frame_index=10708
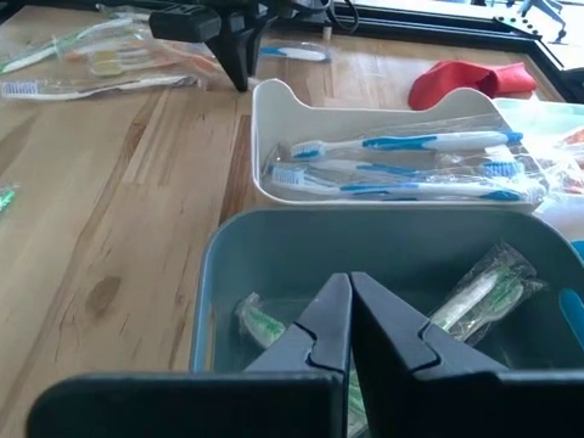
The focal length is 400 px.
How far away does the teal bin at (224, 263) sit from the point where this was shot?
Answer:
22 cm.
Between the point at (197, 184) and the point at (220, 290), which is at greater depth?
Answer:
The point at (197, 184).
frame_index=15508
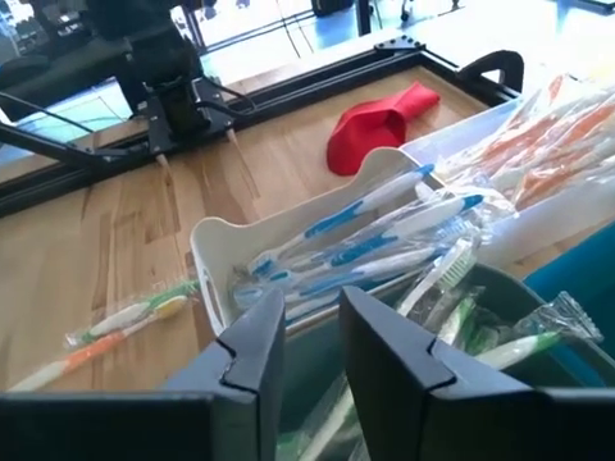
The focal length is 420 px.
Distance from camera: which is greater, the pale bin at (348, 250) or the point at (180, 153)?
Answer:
The point at (180, 153).
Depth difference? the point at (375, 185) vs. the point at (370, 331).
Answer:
28 cm.
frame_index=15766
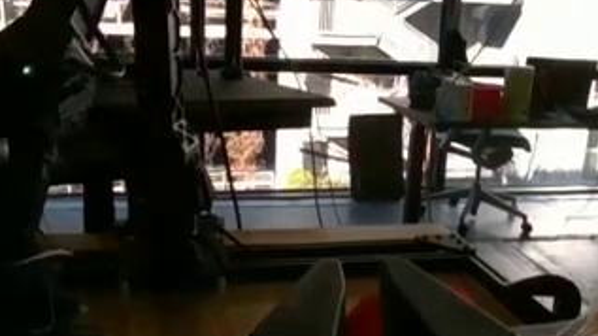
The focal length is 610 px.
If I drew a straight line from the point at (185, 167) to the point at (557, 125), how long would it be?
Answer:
216 cm.
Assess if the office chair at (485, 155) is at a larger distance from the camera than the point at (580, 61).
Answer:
Yes.
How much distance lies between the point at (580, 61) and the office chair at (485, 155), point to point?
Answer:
94 cm.
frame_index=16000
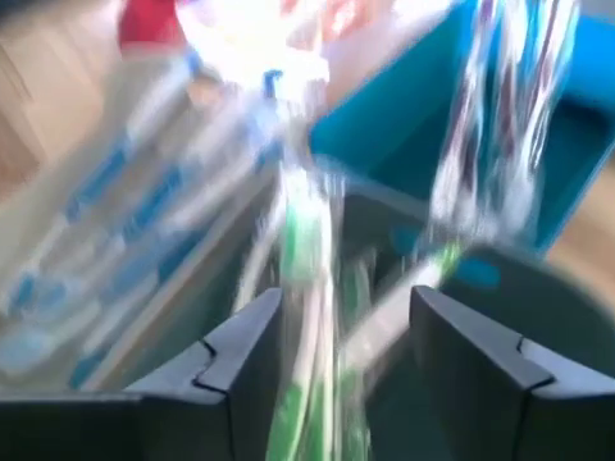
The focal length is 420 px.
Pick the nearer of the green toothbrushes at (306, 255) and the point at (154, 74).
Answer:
The green toothbrushes at (306, 255).
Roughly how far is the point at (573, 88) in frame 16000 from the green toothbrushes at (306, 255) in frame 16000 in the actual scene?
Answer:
24 cm.
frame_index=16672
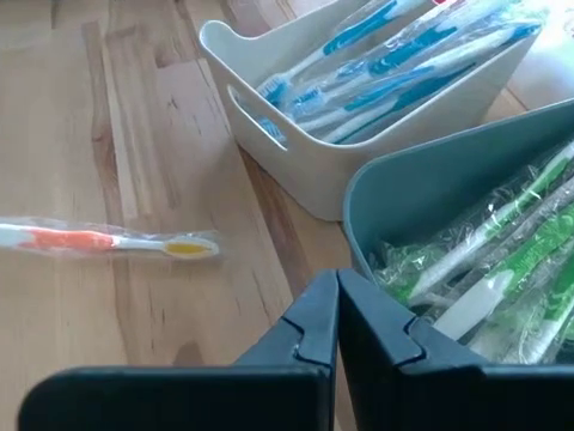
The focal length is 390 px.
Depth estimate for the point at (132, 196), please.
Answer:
27 cm.
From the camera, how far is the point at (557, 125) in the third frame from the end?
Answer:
247 cm.
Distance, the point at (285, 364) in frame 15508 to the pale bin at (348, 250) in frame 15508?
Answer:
10 cm.
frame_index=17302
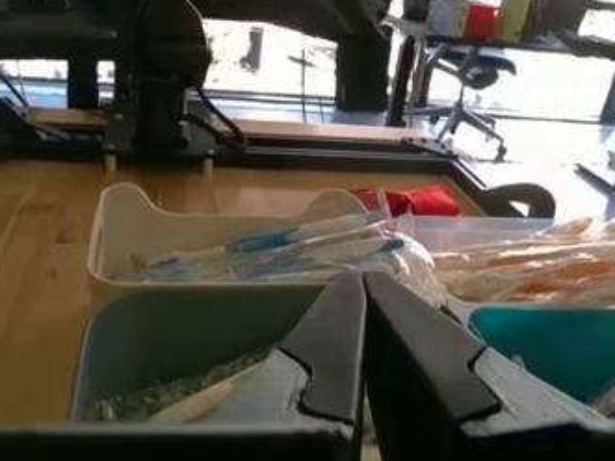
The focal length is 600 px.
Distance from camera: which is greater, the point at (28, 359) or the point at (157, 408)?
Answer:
The point at (28, 359).
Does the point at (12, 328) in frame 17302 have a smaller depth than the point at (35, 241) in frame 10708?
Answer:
No.
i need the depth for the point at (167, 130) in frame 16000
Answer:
21 cm.
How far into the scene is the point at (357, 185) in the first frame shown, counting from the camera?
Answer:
29 cm.
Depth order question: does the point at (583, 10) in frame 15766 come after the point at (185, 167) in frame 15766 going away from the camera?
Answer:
Yes.
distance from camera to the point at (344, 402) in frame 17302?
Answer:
6 cm.
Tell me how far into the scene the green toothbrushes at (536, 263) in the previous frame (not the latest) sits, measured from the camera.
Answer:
18 cm.
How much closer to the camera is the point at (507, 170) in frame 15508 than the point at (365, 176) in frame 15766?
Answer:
318 cm.
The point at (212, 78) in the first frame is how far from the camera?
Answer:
46 cm.
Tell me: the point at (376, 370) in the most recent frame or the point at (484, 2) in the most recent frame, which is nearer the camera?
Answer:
The point at (376, 370) in the most recent frame.
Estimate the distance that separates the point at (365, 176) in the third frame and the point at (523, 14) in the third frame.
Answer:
142 cm.
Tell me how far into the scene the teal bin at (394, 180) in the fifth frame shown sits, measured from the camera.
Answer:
19 cm.
